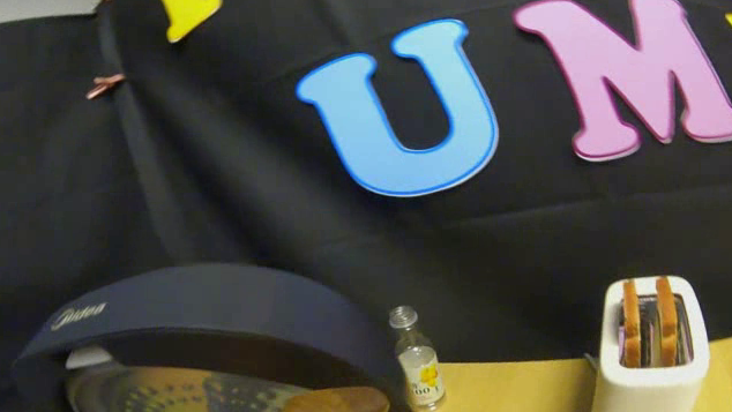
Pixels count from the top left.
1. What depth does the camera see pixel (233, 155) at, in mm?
approximately 689 millimeters
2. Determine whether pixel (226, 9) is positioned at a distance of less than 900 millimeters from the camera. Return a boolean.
true
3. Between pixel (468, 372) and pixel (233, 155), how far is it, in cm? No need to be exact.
approximately 64 centimeters
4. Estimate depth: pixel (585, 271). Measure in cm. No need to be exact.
approximately 55 centimeters
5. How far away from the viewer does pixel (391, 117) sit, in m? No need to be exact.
approximately 0.61 meters
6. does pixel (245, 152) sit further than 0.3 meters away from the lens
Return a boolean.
true
